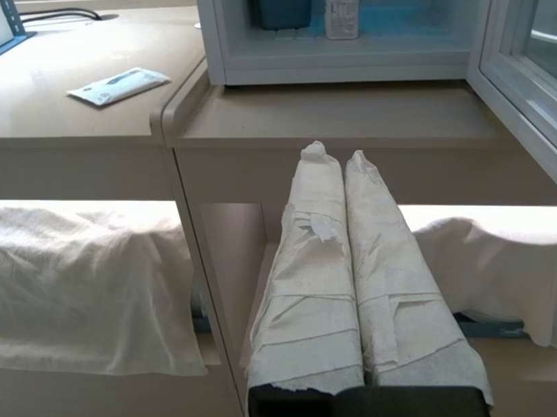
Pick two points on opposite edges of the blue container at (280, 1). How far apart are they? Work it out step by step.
Real span ~ 8.7 cm
Edge pixels: (253, 2), (311, 1)
Span in pixels = sqrt((311 - 253)**2 + (2 - 1)**2) = 58 px
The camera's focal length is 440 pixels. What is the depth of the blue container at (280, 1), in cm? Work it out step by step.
Depth = focal length * real span / span in pixels = 440 * 8.7 / 58 = 66.0 cm
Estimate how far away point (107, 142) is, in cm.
55.0
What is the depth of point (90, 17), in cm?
105.8
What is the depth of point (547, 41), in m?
0.459
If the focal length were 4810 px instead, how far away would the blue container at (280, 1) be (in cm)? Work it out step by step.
Depth = focal length * real span / span in pixels = 4810 * 8.7 / 58 = 721.5 cm
